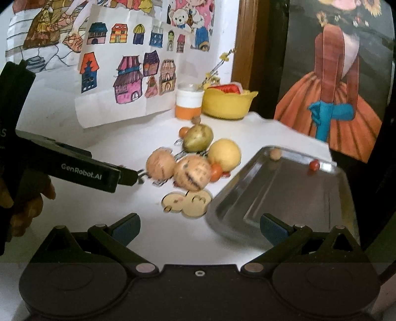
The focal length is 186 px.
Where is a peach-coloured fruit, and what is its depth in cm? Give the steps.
Position in the image: (161, 165)
Endpoints: (156, 179), (165, 148)
Size in pixels = sqrt((165 - 156)**2 + (179 - 148)**2) = 32 px
True size ~ 4.8 cm
Distance = focal length * true size / size in pixels = 186 * 4.8 / 32 = 27.9 cm
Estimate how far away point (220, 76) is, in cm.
70.1
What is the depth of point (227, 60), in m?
0.49
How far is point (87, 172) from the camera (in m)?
0.13
